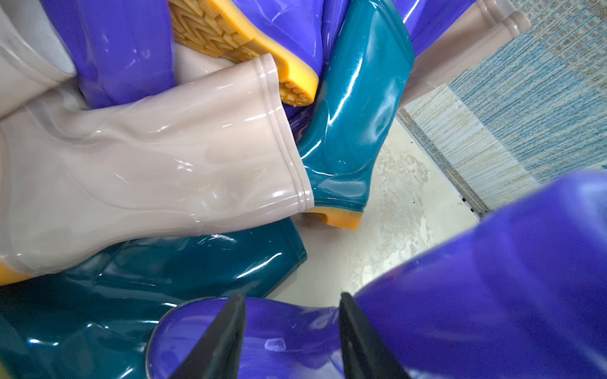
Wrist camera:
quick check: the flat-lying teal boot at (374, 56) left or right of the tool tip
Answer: The answer is right.
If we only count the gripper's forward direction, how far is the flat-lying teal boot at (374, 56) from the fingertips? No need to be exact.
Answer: Roughly 10 in.
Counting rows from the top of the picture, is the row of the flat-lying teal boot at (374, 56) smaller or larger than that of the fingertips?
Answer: The row number is smaller for the flat-lying teal boot at (374, 56).
